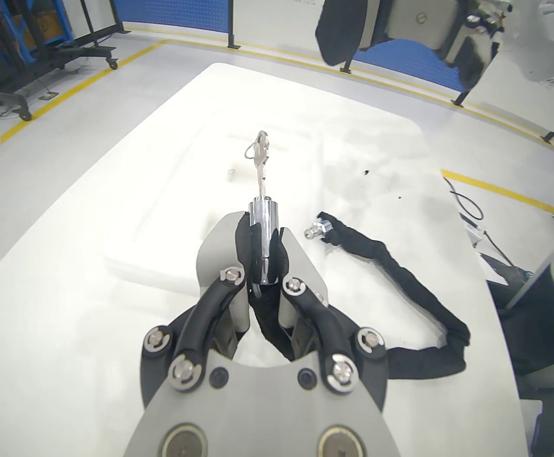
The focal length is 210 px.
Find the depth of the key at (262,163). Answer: The key at (262,163) is at a depth of 5.0 in.
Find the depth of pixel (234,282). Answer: Pixel (234,282) is at a depth of 3.4 in.
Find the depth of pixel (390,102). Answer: Pixel (390,102) is at a depth of 81.7 in.
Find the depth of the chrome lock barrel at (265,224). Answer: The chrome lock barrel at (265,224) is at a depth of 4.7 in.
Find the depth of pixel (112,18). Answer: Pixel (112,18) is at a depth of 91.1 in.
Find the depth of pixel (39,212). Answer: Pixel (39,212) is at a depth of 35.2 in.
